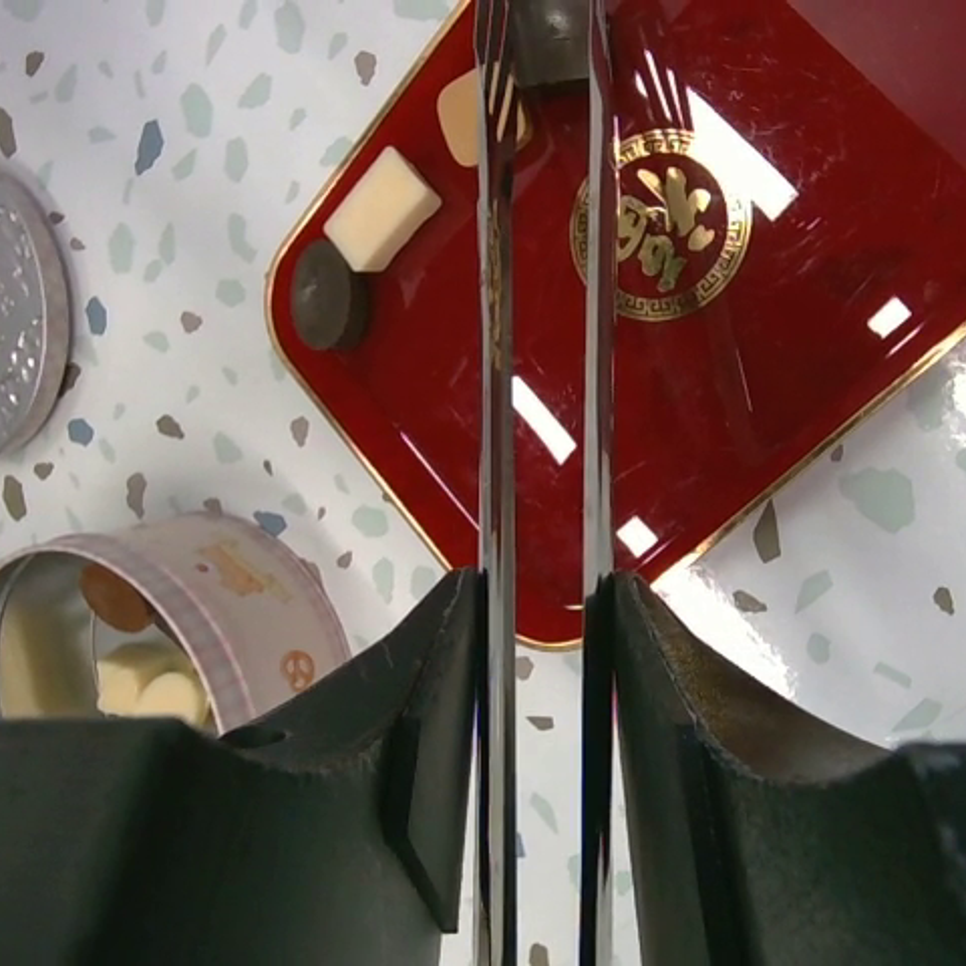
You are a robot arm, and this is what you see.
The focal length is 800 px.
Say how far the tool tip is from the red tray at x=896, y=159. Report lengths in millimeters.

155 mm

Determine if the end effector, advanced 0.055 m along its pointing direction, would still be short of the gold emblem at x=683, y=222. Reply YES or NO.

YES

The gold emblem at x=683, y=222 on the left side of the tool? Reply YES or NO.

NO

